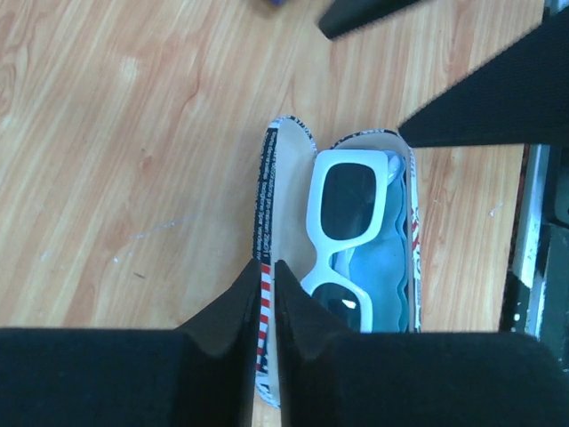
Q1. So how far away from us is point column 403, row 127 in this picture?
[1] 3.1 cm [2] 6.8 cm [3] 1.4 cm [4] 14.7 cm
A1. 4

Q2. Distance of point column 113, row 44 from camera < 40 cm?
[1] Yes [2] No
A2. 1

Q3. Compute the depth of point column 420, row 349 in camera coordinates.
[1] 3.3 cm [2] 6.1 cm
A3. 1

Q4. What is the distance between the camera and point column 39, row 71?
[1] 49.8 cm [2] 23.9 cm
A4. 2

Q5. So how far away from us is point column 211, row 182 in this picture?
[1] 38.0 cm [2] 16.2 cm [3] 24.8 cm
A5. 3

